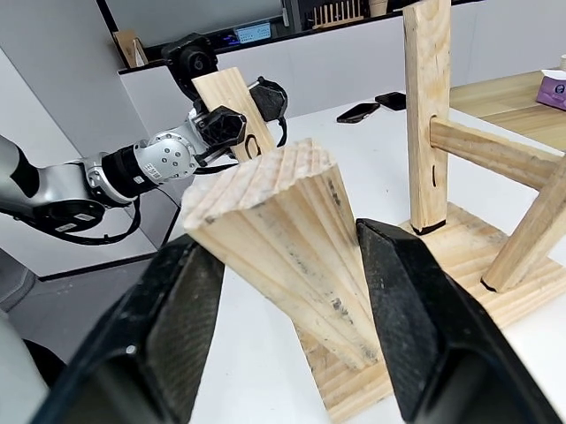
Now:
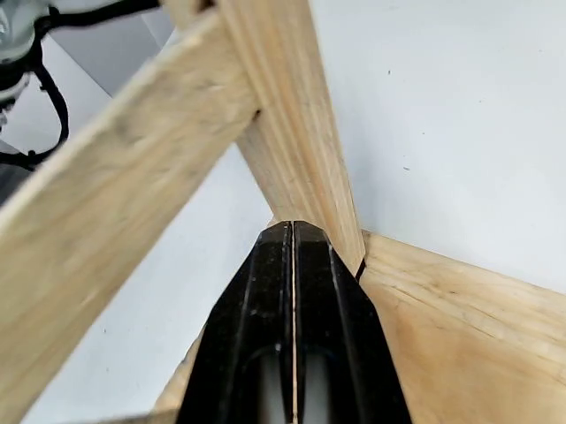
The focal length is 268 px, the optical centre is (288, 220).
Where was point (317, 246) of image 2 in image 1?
on the gripper
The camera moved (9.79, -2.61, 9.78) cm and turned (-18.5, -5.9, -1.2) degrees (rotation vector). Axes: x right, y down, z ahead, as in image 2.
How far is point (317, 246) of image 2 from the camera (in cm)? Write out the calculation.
Same point in image 1: it moves with the camera, so can't triangulate
Estimated depth ~ 7.5 cm
